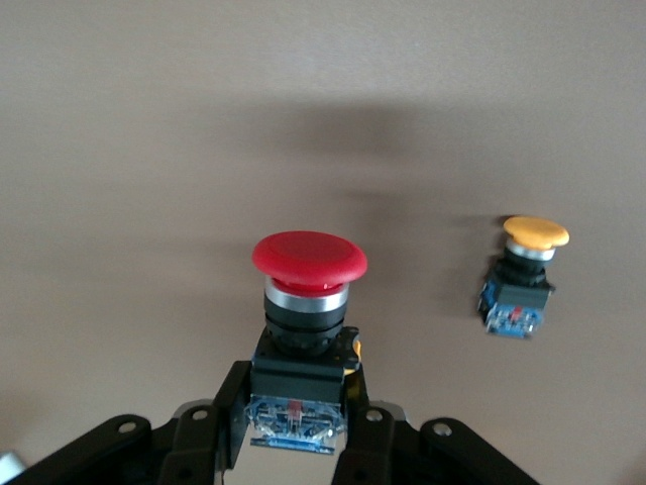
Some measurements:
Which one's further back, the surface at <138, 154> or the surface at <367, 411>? surface at <138, 154>
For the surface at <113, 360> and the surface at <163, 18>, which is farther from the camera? surface at <113, 360>
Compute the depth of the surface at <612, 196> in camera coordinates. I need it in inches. 10.3
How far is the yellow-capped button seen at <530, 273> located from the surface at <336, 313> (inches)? 7.0
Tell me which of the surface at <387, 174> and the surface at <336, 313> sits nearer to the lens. surface at <336, 313>
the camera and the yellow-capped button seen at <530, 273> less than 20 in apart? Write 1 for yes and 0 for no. 1
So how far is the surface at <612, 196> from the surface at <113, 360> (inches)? 16.6
